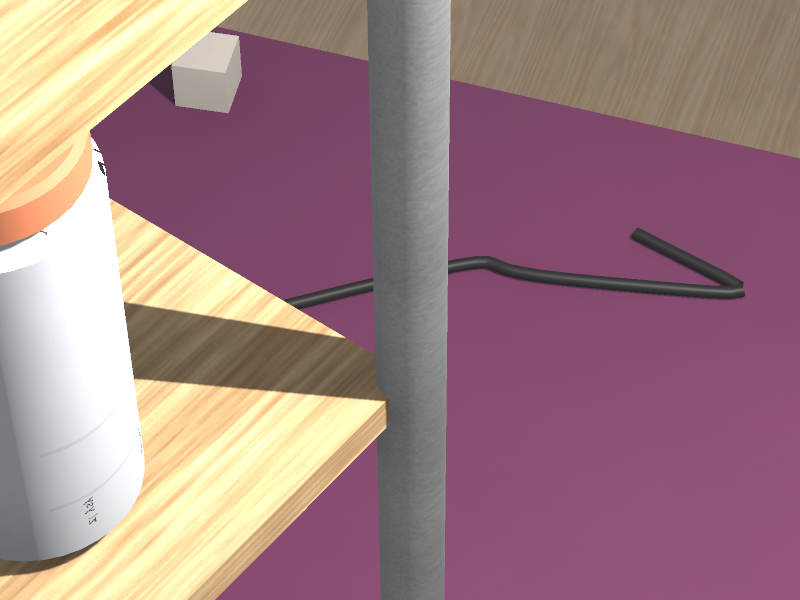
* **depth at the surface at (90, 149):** 621 millimeters.
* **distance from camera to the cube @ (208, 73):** 1121 millimeters.
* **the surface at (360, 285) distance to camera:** 1060 millimeters.
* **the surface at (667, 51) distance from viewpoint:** 2436 millimeters.
